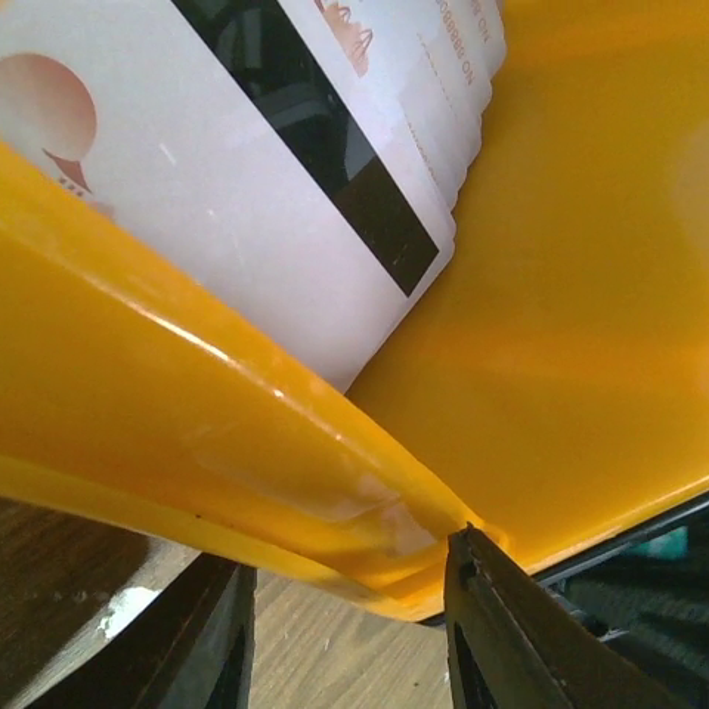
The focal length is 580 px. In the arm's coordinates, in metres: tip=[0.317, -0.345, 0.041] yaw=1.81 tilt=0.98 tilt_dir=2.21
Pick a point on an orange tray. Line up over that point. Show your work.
Orange tray: at (582, 296)
Going straight down, the gripper lands at: (348, 568)
Gap right in the image ~ 0.050 m
Gap up in the image ~ 0.043 m
Image right, in the arm's axes = (cos(yaw), sin(yaw)) = (cos(1.81), sin(1.81)) = (-0.237, 0.972)
Image up, in the arm's axes = (-sin(yaw), cos(yaw)) = (-0.972, -0.237)
Move = gap right * image right + gap up * image up = 0.050 * (-0.237, 0.972) + 0.043 * (-0.972, -0.237) = (-0.054, 0.038) m
Goal = tip + move = (0.317, -0.345) + (-0.054, 0.038) = (0.263, -0.307) m
Length of the move = sqrt((-0.054)**2 + 0.038**2) = 0.066 m
Lined up already (within 0.02 m)? 0.066 >= 0.02, so no
